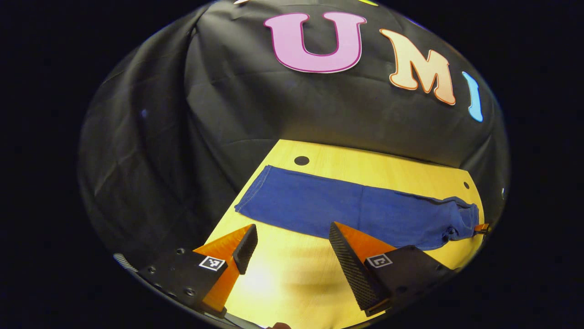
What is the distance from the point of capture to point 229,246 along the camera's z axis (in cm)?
9.1

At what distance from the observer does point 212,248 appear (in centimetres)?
8.3
